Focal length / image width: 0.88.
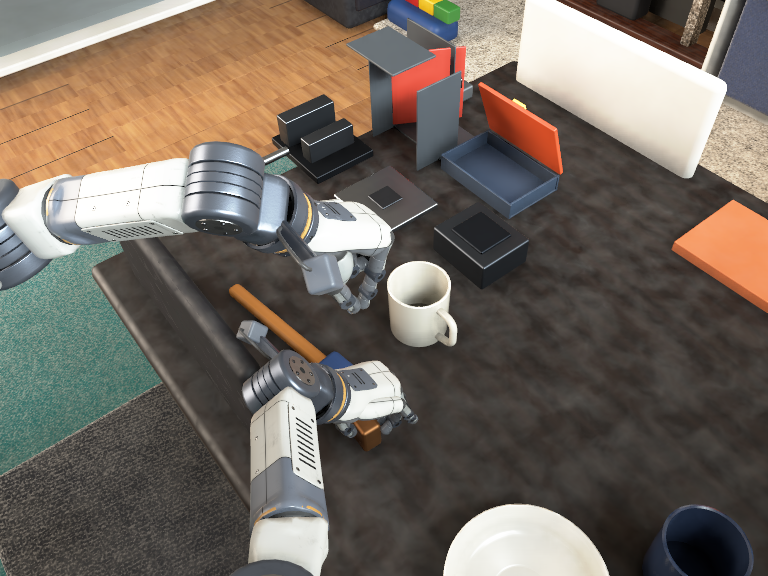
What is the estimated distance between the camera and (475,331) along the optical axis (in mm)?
1021

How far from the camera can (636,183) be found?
122.8cm

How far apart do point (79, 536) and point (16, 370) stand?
0.946m

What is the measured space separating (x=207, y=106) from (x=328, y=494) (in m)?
2.230

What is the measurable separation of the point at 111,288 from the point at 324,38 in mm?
2275

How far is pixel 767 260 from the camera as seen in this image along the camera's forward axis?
3.504 feet

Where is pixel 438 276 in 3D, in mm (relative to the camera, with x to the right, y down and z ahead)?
(79, -17, 990)

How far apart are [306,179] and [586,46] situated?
22.64 inches

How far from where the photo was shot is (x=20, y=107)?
9.158ft

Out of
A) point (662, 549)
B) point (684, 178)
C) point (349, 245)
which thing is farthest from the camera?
point (684, 178)

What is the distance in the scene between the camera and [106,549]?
111.6 cm

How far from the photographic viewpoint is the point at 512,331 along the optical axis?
40.11 inches

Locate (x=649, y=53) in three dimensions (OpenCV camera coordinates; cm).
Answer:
(45.5, -40.2, 116.8)

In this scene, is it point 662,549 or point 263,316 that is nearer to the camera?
point 662,549

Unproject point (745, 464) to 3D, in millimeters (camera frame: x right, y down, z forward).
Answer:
(461, 225, 867)

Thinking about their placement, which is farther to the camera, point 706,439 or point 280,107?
point 280,107

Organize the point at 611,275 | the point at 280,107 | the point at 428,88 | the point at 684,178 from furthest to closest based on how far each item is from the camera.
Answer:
the point at 280,107
the point at 684,178
the point at 428,88
the point at 611,275

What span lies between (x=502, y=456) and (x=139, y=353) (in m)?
1.340

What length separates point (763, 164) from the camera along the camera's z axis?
7.717 feet

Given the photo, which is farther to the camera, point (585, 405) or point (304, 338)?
point (304, 338)

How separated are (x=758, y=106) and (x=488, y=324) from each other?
2039mm

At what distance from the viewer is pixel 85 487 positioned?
118.9 cm

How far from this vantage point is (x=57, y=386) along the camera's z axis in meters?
1.861
